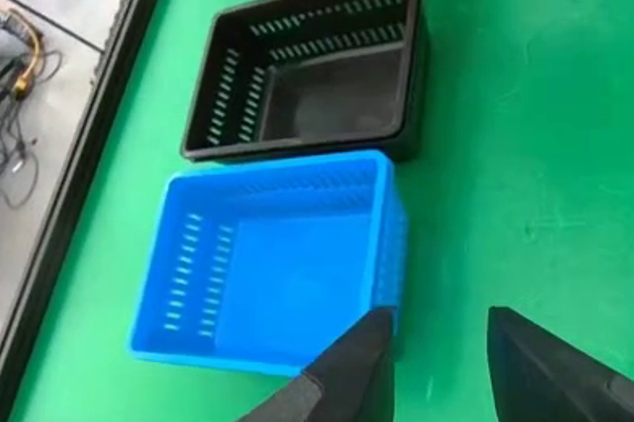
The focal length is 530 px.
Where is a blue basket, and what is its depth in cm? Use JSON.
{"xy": [278, 256], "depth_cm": 34.2}
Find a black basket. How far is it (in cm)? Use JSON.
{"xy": [311, 83], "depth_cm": 37.6}
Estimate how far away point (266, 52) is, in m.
0.379
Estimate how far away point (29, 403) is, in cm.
41.1
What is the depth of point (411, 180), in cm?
32.6
